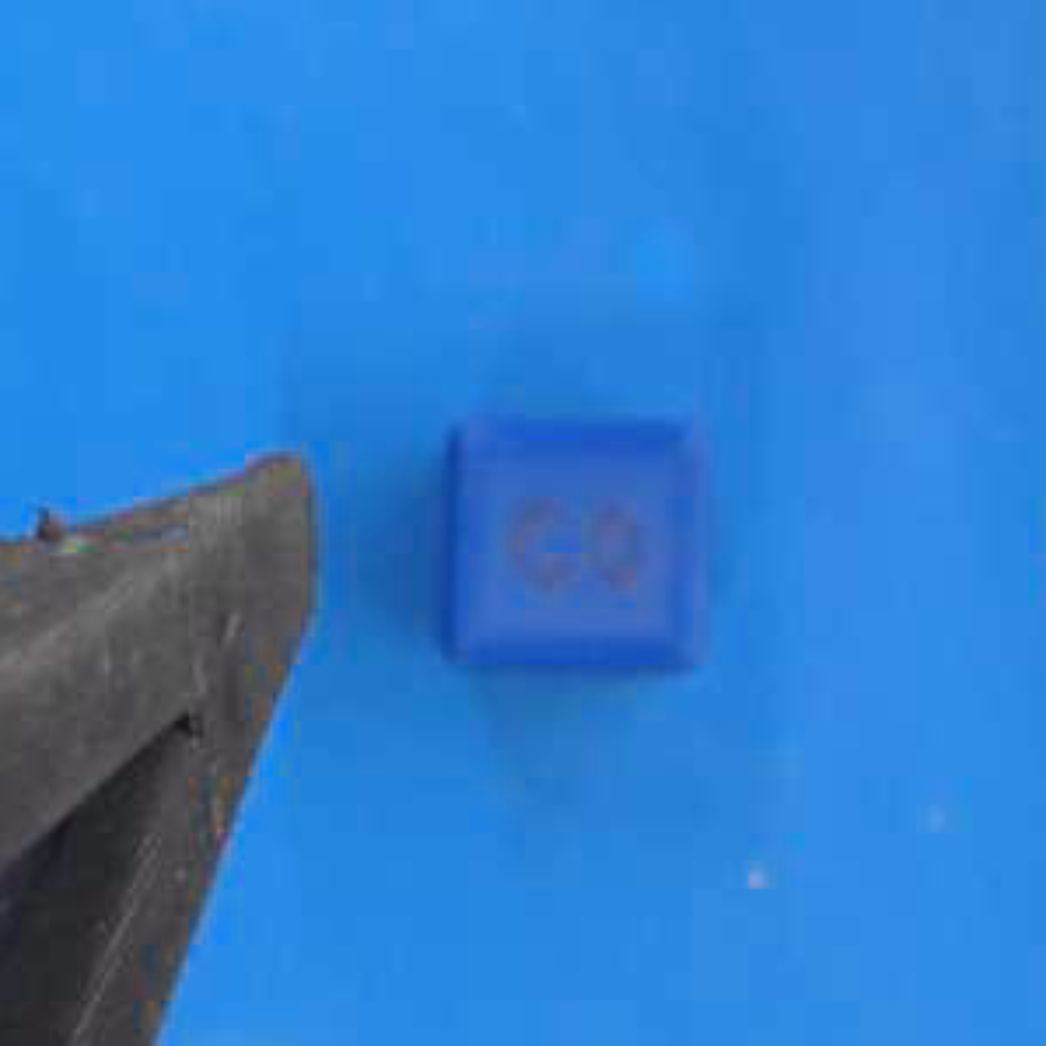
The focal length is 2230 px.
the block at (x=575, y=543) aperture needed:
3.8 centimetres
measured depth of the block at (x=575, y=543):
33.4 centimetres
